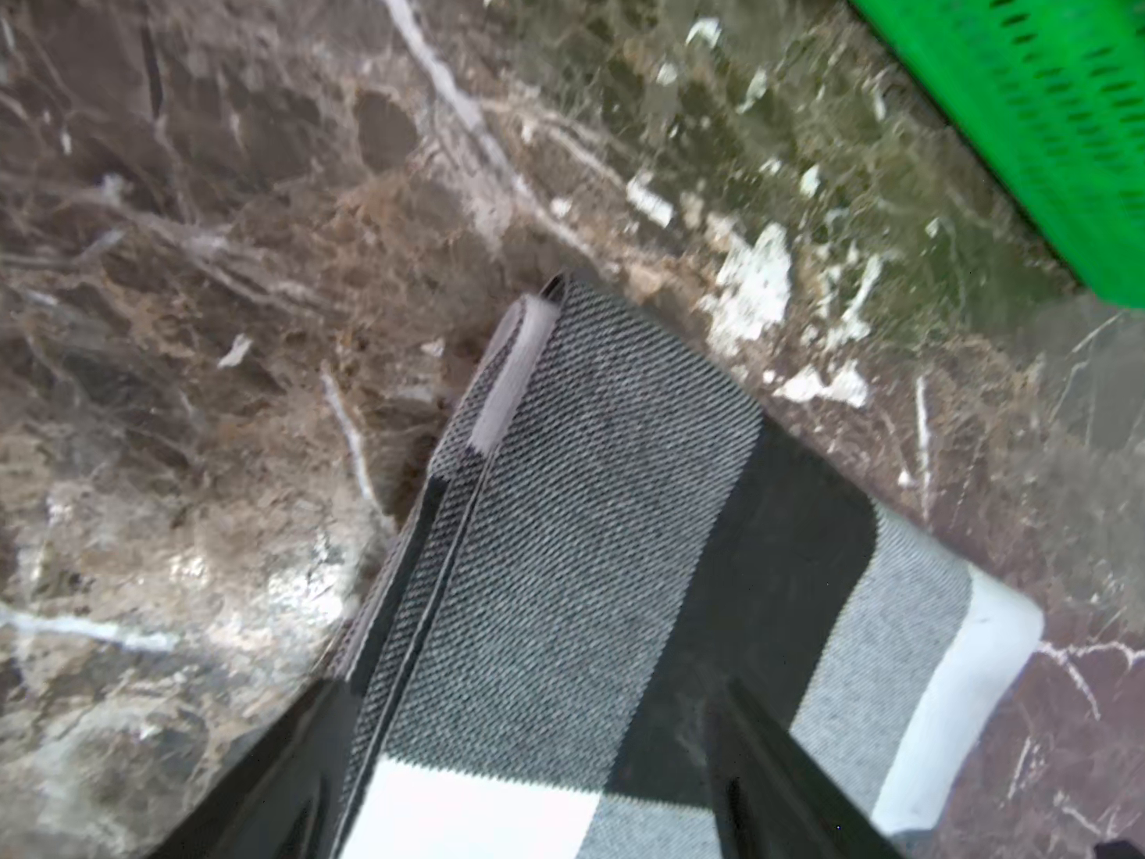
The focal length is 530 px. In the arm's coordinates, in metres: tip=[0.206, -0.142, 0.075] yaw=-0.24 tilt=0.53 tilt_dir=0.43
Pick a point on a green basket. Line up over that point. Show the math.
Green basket: at (1103, 61)
Where the gripper would land: (461, 600)
Offset right in the picture: about 0.176 m
Offset up in the picture: about 0.132 m
Picture right, in the arm's axes = (cos(yaw), sin(yaw)) = (cos(-0.24), sin(-0.24)) = (0.971, -0.238)
Picture up, in the arm's axes = (-sin(yaw), cos(yaw)) = (0.238, 0.971)
Move = offset right * picture right + offset up * picture up = 0.176 * (0.971, -0.238) + 0.132 * (0.238, 0.971) = (0.202, 0.086) m
Goal = tip + move = (0.206, -0.142) + (0.202, 0.086) = (0.408, -0.056) m
Length of the move = sqrt(0.202^2 + 0.086^2) = 0.220 m
Lined up already (within 0.02 m)? 0.220 >= 0.02, so no
